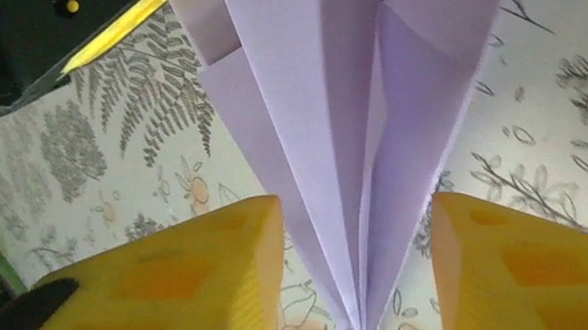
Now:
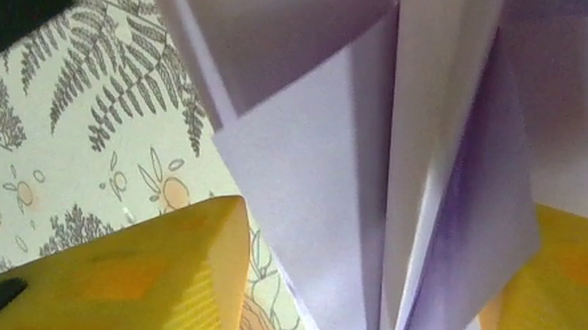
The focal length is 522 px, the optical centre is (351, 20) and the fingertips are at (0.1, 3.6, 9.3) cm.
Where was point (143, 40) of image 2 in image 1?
[170, 78]
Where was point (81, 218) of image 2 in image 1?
[144, 224]
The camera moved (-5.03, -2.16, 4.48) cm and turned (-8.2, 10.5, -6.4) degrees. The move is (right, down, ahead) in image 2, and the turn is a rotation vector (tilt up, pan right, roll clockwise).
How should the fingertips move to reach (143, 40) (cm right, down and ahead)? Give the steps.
In image 1: (170, 78)
Lens distortion: small
With the camera's turn undone = (170, 78) rotated by (8.2, -10.5, 6.4) degrees = (53, -23)
Disparity in x = 53 − 143 = -90 px
Pixels from centre = 53 − 351 = -298 px
Depth = (focal length × move right − pixels from centre × move ahead) / disparity = (522 × (-5.03) − (-298) × 4.48) / (-90) = (-2625.66 − (-1335.04)) / (-90) = -1290.62 / (-90) = 14.3 cm
Right of the camera = (x − centre x) × depth / focal length = (143 − 351) × 14.3 / 522 = -5.7 cm
Down from the camera = (y − centre y) × depth / focal length = (40 − 20) × 14.3 / 522 = 0.5 cm
From the fingertips = (right, down, depth) − fingertips = (-5.7, 0.5, 14.3) − (0.1, 3.6, 9.3) = (-5.8, -3.1, 5.0) cm
Between the fingers? no
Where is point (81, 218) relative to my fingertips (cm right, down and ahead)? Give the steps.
In image 1: (144, 224)
Lens distortion: small
With the camera's turn undone = (144, 224) rotated by (8.2, -10.5, 6.4) degrees = (16, 127)
Disparity in y = 127 − 218 = -91 px
Pixels from centre = 127 − 20 = 107 px
Depth = (focal length × move down − pixels from centre × move ahead) / disparity = (522 × (-2.16) − 107 × 4.48) / (-91) = (-1127.52 − 479.36) / (-91) = -1606.88 / (-91) = 17.7 cm
Right of the camera ≈ -9.3 cm
Down from the camera ≈ 6.8 cm
From the fingertips = (right, down, depth) − fingertips = (-9.3, 6.8, 17.7) − (0.1, 3.6, 9.3) = (-9.4, 3.2, 8.4) cm
Between the fingers? no
